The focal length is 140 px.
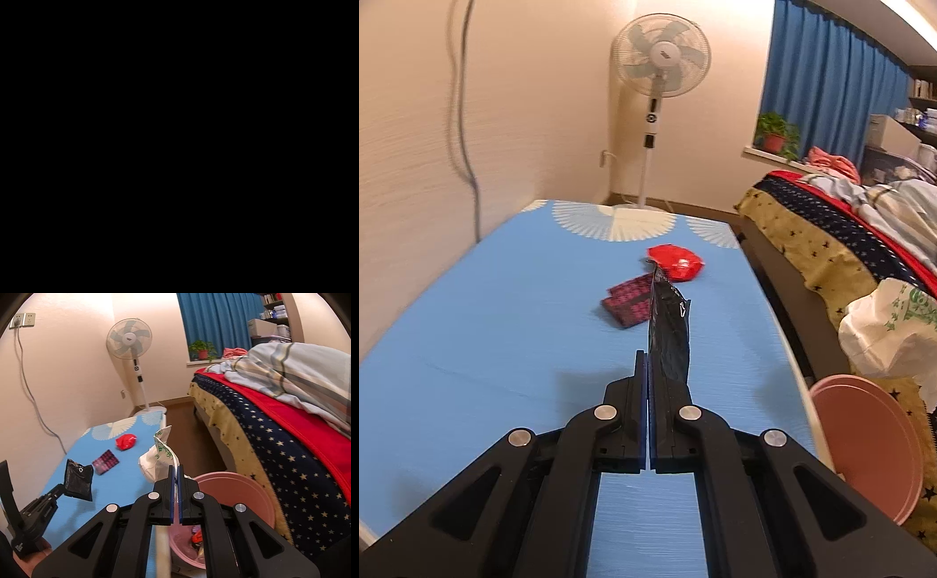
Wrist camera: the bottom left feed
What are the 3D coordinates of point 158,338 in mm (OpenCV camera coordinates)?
(-185, -1116, 1228)

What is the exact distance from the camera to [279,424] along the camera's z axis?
0.22 m

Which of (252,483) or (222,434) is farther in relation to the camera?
(222,434)

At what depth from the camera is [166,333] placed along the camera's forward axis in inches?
47.42

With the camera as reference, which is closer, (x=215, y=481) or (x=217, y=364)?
(x=215, y=481)

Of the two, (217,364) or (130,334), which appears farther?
(130,334)

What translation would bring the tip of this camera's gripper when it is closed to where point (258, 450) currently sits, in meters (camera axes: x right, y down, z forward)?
(0.191, -0.006, 0.140)

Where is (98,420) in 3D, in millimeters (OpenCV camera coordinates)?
(-525, -116, 822)

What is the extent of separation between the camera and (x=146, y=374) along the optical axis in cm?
144.5

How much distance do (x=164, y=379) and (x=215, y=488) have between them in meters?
1.44

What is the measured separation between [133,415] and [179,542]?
4.713 feet

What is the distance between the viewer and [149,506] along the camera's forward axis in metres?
0.07

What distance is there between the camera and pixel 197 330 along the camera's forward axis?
164.2 centimetres

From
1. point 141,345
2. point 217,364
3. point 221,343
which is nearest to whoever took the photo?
point 217,364

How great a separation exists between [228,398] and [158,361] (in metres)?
1.26

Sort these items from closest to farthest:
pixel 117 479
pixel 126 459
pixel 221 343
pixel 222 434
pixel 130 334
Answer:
pixel 117 479
pixel 126 459
pixel 222 434
pixel 130 334
pixel 221 343

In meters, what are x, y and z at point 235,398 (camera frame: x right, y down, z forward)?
(0.180, -0.114, 0.366)

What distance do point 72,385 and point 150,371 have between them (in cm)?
104.0

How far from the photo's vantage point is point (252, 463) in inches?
12.26

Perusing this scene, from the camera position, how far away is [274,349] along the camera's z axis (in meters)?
0.30

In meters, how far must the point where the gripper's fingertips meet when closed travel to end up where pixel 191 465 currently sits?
0.71

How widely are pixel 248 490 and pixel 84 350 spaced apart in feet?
3.73

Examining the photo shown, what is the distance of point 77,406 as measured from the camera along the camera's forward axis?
59.7cm

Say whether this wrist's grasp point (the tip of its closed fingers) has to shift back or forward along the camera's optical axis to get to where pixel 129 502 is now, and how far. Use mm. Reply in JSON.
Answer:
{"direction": "forward", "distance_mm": 136}

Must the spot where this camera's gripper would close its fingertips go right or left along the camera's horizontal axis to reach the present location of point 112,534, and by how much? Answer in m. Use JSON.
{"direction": "left", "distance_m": 0.033}

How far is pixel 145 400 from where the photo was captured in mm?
1420

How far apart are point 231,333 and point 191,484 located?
2.52 meters
